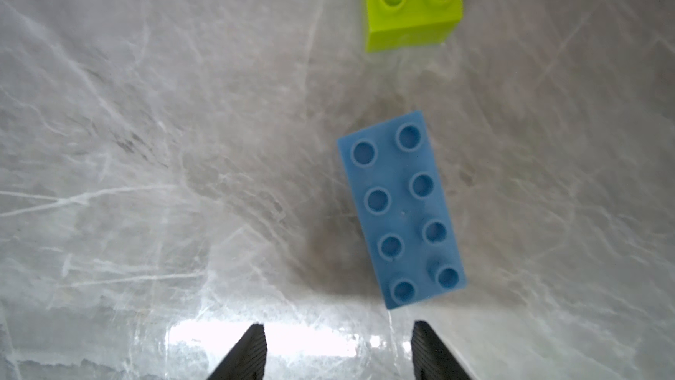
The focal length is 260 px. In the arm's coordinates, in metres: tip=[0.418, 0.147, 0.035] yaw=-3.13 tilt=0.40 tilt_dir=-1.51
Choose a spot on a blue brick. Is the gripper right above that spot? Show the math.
Blue brick: at (387, 159)
Spot straight below the gripper: (336, 306)
Gap right in the picture: about 0.018 m
Gap up in the picture: about 0.061 m
Picture right, in the arm's axes = (cos(yaw), sin(yaw)) = (cos(-3.13), sin(-3.13)) = (-1.000, -0.012)
Picture up, in the arm's axes = (-sin(yaw), cos(yaw)) = (0.012, -1.000)
Move = gap right * picture right + gap up * picture up = 0.018 * (-1.000, -0.012) + 0.061 * (0.012, -1.000) = (-0.017, -0.061) m
Goal = tip + move = (0.418, 0.147) + (-0.017, -0.061) = (0.401, 0.086) m
Distance to move = sqrt((-0.017)^2 + (-0.061)^2) = 0.063 m
Lined up (within 0.02 m)? 0.063 >= 0.02, so no
